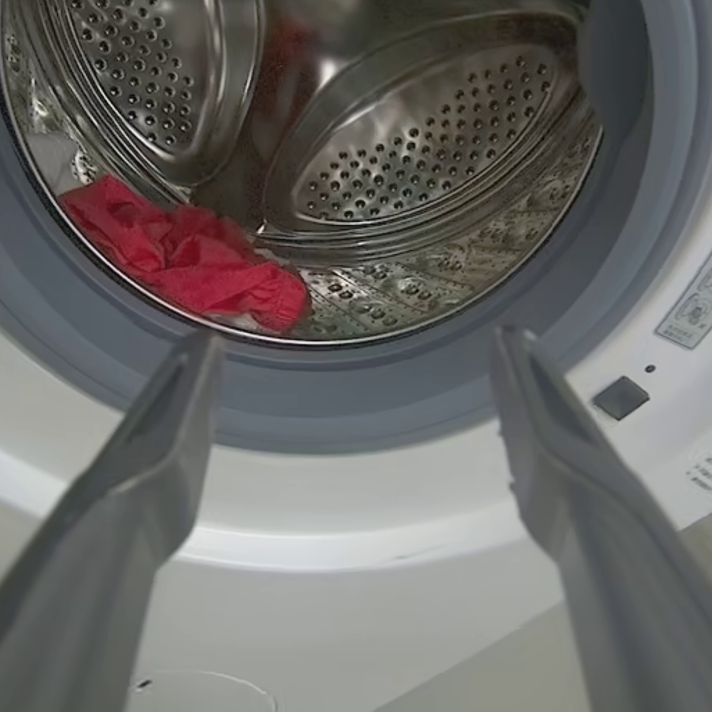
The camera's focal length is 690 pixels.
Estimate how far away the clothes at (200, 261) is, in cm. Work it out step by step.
Physical size ≈ 17.4 cm
Opposite edges: (71, 191), (302, 317)
Apparent size = √((302 - 71)² + (317 - 191)²) = 263 px
Depth = focal length · physical size / apparent size = 690 · 17.4 / 263 = 45.7 cm
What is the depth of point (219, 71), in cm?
64.7
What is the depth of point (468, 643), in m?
0.470
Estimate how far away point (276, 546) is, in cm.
42.0
